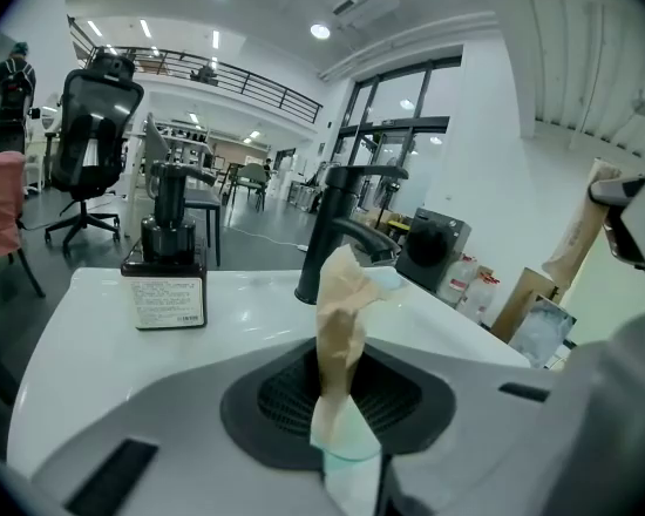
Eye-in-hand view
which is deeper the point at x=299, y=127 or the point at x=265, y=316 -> the point at x=299, y=127
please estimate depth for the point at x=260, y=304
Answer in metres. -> approx. 0.21 meters
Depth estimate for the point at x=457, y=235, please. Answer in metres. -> approx. 1.53 meters
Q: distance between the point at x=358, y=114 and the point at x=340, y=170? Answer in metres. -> approx. 5.55 meters
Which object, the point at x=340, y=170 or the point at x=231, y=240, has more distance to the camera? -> the point at x=231, y=240
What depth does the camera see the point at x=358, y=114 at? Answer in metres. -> approx. 4.01 meters
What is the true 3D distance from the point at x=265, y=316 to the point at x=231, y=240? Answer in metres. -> approx. 1.50 meters
